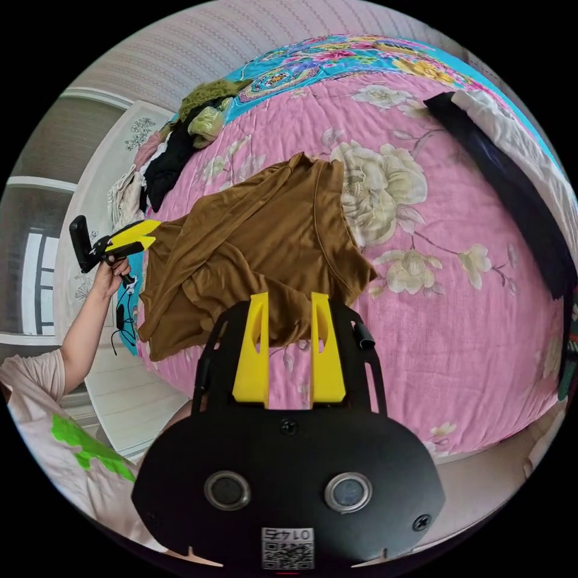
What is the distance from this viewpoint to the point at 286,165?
0.26m

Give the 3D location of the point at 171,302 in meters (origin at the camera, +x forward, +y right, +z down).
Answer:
(0.396, -0.318, 0.018)

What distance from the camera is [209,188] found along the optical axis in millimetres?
369

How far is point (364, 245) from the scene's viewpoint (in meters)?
0.22

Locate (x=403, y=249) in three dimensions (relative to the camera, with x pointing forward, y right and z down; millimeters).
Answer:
(189, 152, -61)

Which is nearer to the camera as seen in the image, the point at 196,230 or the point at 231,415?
the point at 231,415

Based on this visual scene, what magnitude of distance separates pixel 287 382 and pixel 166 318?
37.8 cm

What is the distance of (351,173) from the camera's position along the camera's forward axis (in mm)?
224

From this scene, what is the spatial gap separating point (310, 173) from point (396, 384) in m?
0.35

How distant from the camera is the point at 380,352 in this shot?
19.9cm

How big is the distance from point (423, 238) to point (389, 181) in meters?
0.10

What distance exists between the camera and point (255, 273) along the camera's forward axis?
0.29 metres

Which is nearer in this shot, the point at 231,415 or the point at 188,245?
the point at 231,415

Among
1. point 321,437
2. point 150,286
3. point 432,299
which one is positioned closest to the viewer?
point 321,437

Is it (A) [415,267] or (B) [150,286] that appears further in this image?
(B) [150,286]

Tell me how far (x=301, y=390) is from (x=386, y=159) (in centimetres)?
40.2

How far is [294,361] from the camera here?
25.5 cm

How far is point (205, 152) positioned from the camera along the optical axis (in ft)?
1.35

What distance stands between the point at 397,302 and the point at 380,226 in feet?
0.35

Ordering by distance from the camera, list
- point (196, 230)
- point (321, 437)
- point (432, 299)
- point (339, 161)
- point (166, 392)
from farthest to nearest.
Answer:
point (166, 392) > point (196, 230) > point (339, 161) > point (432, 299) > point (321, 437)

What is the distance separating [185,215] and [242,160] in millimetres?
204

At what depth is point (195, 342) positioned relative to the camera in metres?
0.33

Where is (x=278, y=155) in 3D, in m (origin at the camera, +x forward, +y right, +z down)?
(0.283, -0.021, -0.295)
